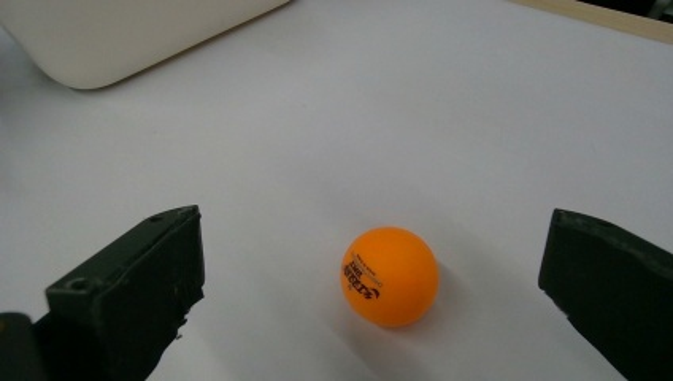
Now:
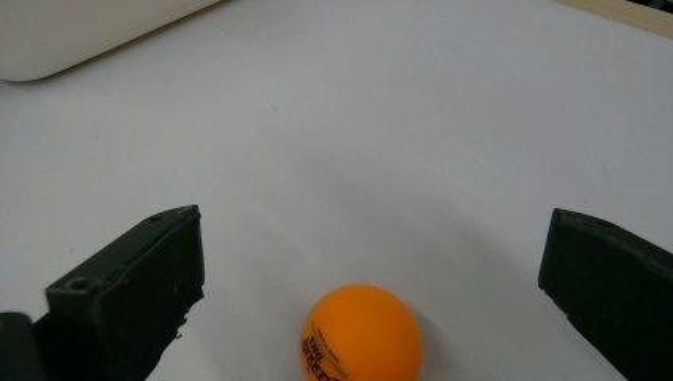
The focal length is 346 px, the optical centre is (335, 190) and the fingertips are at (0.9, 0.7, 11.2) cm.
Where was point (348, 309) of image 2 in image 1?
[379, 240]
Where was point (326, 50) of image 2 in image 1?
[346, 56]
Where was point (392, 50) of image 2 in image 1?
[404, 55]
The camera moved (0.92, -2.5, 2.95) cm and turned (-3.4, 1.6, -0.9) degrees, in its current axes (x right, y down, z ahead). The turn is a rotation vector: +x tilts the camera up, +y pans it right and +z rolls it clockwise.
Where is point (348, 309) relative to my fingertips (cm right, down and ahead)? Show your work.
Match in image 1: (379, 240)
Lens distortion: small
Without the rotation = (379, 240) rotated by (3.4, -1.6, 0.9) degrees = (368, 220)
Disparity in y = 220 − 309 = -89 px
Pixels from centre = 220 − 190 = 30 px
Depth = (focal length × move down − pixels from centre × move ahead) / disparity = (346 × (-2.5) − 30 × 2.95) / (-89) = (-865 − 88.5) / (-89) = -953.5 / (-89) = 10.7 cm
Right of the camera = (x − centre x) × depth / focal length = (348 − 335) × 10.7 / 346 = 0.4 cm
Down from the camera = (y − centre y) × depth / focal length = (309 − 190) × 10.7 / 346 = 3.7 cm
From the fingertips = (right, down, depth) − fingertips = (0.4, 3.7, 10.7) − (0.9, 0.7, 11.2) = (-0.5, 3.0, -0.5) cm
Between the fingers? no
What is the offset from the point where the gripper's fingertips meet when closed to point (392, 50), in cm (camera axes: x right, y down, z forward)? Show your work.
Match in image 1: (404, 55)
Lens distortion: small
Without the rotation = (404, 55) rotated by (3.4, -1.6, 0.9) degrees = (398, 33)
Disparity in y = 33 − 50 = -17 px
Pixels from centre = 33 − 190 = -157 px
Depth = (focal length × move down − pixels from centre × move ahead) / disparity = (346 × (-2.5) − (-157) × 2.95) / (-17) = (-865 − (-463.15)) / (-17) = -401.85 / (-17) = 23.6 cm
Right of the camera = (x − centre x) × depth / focal length = (392 − 335) × 23.6 / 346 = 3.9 cm
Down from the camera = (y − centre y) × depth / focal length = (50 − 190) × 23.6 / 346 = -9.5 cm
From the fingertips = (right, down, depth) − fingertips = (3.9, -9.5, 23.6) − (0.9, 0.7, 11.2) = (3.0, -10.2, 12.4) cm
Between the fingers? no
